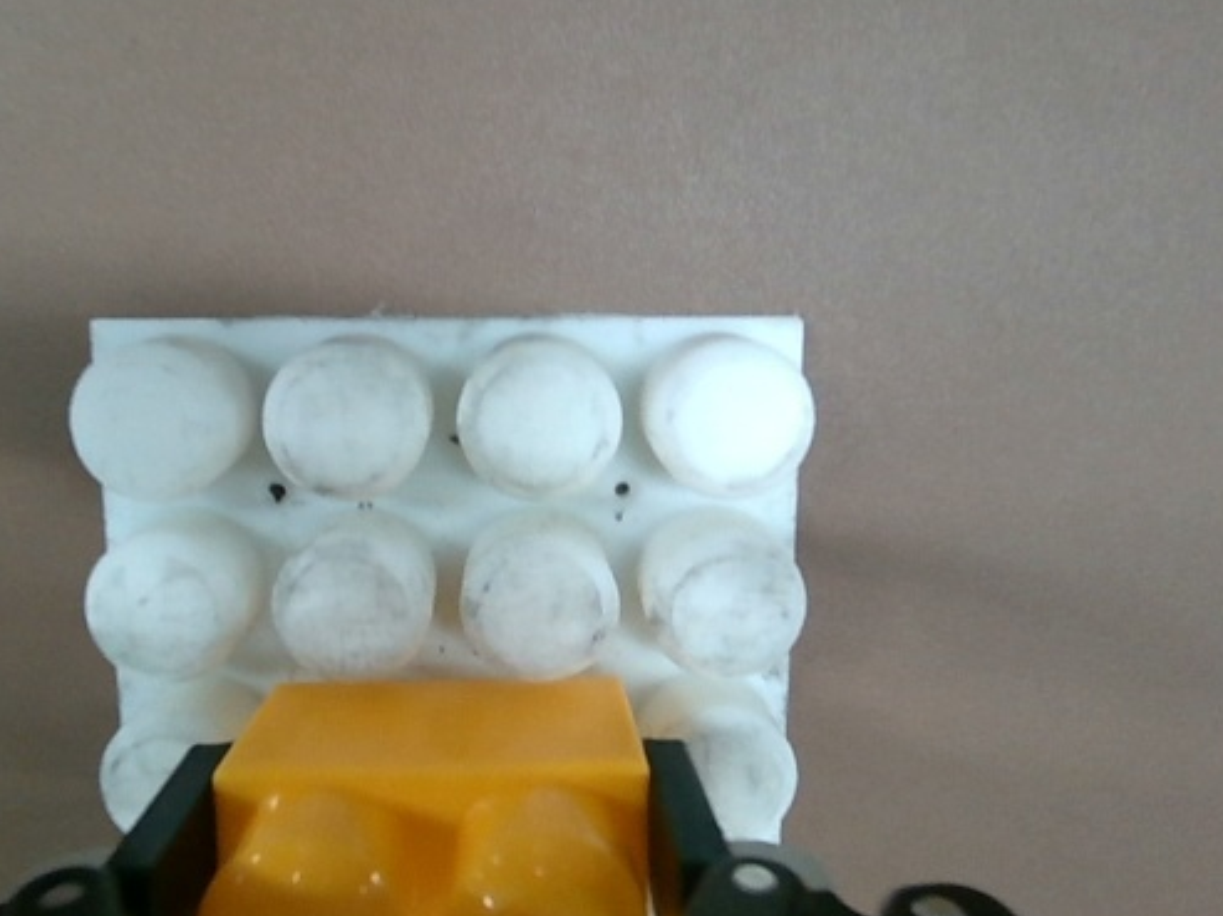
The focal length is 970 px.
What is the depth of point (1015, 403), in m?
0.178
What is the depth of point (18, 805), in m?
0.190
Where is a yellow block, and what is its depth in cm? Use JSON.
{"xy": [452, 827], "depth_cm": 13.5}
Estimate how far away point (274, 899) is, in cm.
12.0
